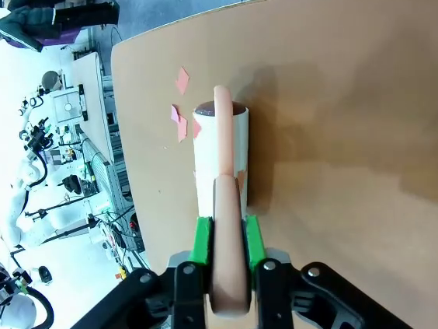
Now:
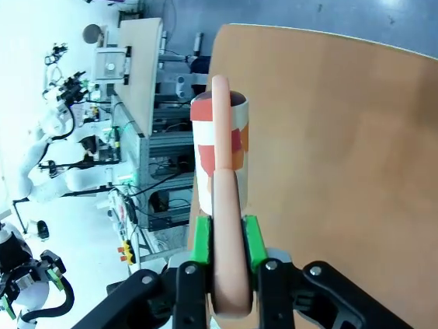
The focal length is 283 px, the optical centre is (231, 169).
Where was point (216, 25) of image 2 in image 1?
hidden
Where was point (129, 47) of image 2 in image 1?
[80, 85]
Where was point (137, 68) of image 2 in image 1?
[90, 103]
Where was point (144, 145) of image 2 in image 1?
[111, 171]
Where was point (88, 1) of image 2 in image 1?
[39, 50]
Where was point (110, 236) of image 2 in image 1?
[114, 270]
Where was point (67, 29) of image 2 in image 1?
[28, 81]
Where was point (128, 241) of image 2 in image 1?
[123, 266]
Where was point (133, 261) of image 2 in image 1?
hidden
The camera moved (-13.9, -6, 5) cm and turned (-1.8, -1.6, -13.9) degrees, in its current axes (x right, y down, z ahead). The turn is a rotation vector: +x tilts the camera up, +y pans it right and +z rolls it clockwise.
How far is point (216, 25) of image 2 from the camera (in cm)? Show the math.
Match in image 1: hidden, so can't triangulate
Depth ≈ 201.4 cm
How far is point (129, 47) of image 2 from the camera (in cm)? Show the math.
Match in image 1: (80, 85)
Lens distortion: too large to triangulate
Depth ≈ 158.3 cm
